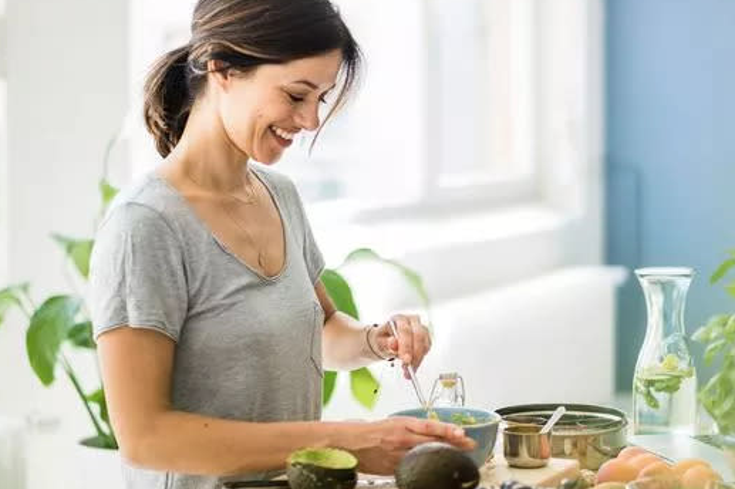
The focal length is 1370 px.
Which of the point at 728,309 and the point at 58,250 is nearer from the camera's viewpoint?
the point at 58,250

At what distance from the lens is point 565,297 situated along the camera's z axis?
478 centimetres

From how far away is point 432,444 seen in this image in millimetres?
1498

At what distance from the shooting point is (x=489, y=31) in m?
5.32

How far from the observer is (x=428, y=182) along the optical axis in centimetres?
463

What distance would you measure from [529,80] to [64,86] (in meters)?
2.91

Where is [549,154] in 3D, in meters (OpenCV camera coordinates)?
(0.73, -0.36, 5.53)

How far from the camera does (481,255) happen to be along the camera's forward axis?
466 centimetres

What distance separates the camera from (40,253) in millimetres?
2816

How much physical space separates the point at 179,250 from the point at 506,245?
3.18 meters

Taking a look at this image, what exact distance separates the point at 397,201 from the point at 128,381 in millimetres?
2845

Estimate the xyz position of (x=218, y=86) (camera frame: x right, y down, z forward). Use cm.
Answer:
(-21, -22, 191)

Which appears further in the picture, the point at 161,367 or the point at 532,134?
the point at 532,134

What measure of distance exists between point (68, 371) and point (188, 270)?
804mm

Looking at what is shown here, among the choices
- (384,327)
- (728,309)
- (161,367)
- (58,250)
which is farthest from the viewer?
(728,309)

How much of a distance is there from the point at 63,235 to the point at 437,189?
2.05 meters

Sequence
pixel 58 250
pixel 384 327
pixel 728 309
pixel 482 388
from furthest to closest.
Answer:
pixel 728 309, pixel 482 388, pixel 58 250, pixel 384 327

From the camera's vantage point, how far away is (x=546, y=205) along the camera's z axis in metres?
5.53

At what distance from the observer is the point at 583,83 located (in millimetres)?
5354

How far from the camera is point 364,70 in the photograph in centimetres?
212

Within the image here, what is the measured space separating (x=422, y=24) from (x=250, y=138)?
264 cm

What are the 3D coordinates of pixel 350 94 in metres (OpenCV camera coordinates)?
(-0.03, -0.23, 2.10)

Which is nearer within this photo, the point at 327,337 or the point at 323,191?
the point at 327,337
